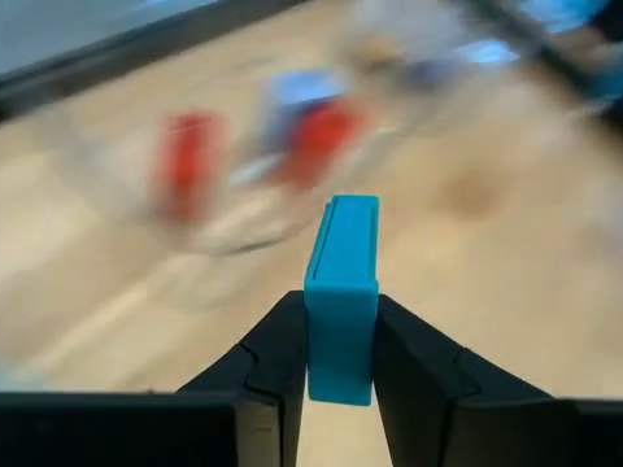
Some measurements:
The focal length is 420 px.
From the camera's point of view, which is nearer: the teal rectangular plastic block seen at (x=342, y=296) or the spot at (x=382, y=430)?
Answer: In this photo, of the teal rectangular plastic block seen at (x=342, y=296) and the spot at (x=382, y=430), the one closer to the camera is the teal rectangular plastic block seen at (x=342, y=296).
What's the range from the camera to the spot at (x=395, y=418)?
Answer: The range from the camera to the spot at (x=395, y=418) is 80 mm.
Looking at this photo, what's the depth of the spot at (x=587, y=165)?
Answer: From where the picture was taken, the spot at (x=587, y=165) is about 473 mm away.
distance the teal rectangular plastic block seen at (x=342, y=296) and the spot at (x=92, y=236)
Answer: The straight-line distance between the teal rectangular plastic block seen at (x=342, y=296) and the spot at (x=92, y=236) is 220 mm.
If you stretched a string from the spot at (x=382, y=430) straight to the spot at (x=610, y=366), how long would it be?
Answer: The spot at (x=382, y=430) and the spot at (x=610, y=366) are 215 mm apart.
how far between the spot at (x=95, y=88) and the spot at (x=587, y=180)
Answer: The spot at (x=95, y=88) and the spot at (x=587, y=180) are 484 mm apart.
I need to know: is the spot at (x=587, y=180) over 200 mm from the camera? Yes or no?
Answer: yes
